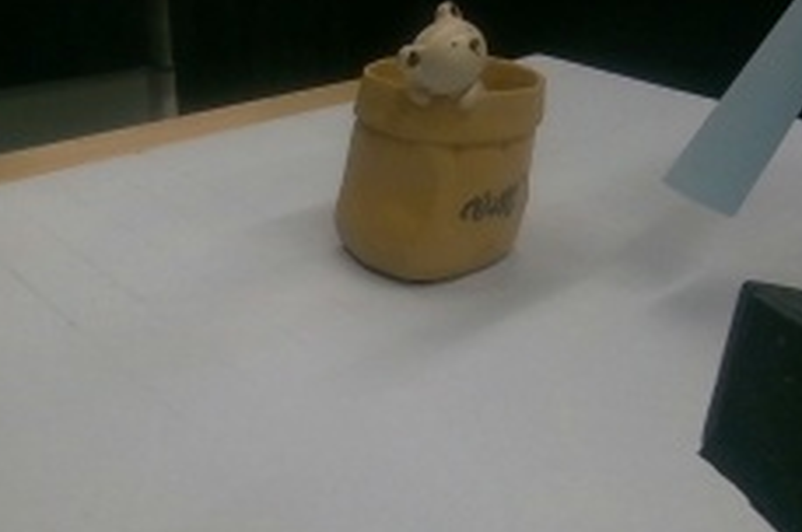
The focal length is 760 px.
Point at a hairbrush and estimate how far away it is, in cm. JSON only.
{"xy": [779, 82], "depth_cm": 28.2}
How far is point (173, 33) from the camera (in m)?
1.797
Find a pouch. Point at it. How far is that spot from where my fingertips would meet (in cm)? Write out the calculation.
Where the fingertips would meet: at (328, 322), depth ≈ 10.8 cm
Pouch: at (439, 173), depth ≈ 29.2 cm
Ahead = object depth - fingertip depth = 29.2 - 10.8 = 18.4 cm
Right of the fingertips ≈ 5.1 cm
Down from the fingertips ≈ -6.5 cm
Total distance = √(ahead² + right² + down²) = √(18.4² + 5.1² + (-6.5)²) = 20.2 cm
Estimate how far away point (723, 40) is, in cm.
69.2
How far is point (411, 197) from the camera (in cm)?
29.8
